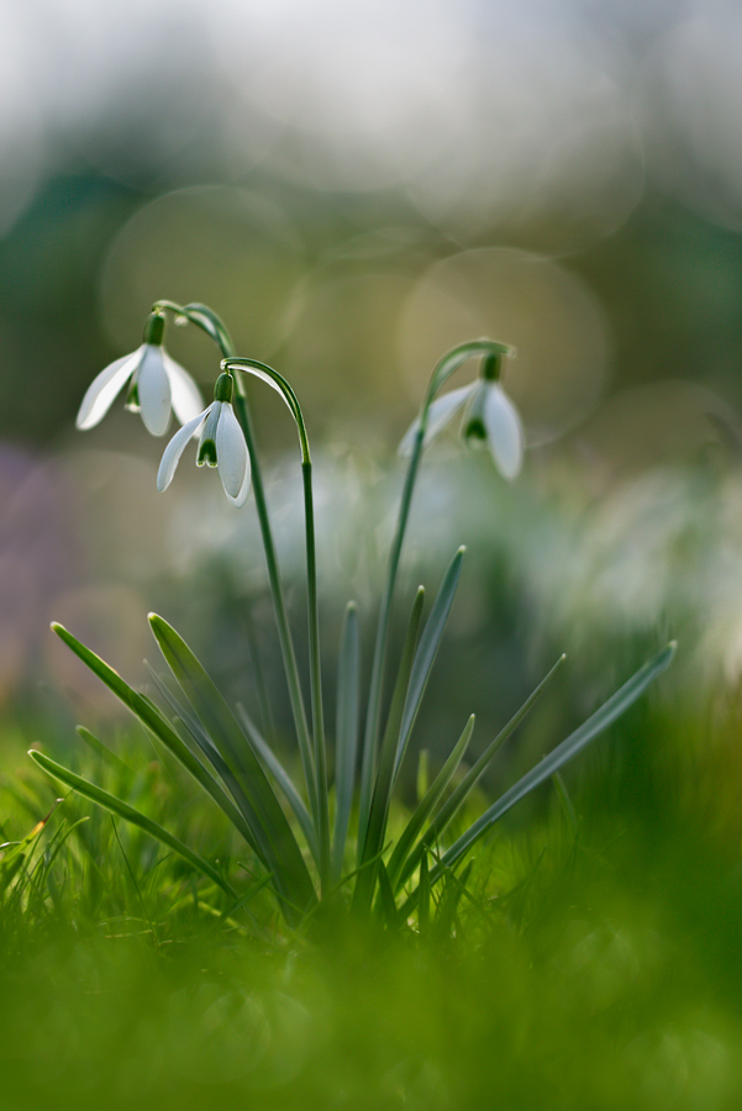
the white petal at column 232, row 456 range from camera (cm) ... 23.7
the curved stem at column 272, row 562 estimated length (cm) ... 13.1
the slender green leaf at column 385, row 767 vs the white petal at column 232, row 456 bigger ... slender green leaf
